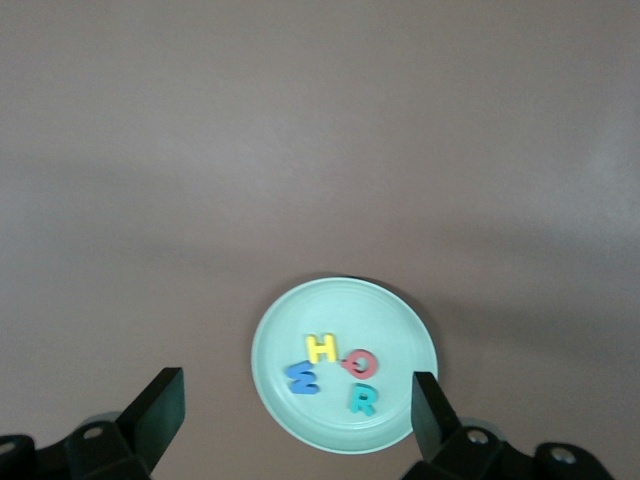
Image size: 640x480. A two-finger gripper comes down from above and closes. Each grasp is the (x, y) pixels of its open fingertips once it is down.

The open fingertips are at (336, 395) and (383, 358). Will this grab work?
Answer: No

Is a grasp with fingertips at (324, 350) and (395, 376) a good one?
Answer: No

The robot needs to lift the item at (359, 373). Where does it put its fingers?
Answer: [[344, 381], [377, 339]]

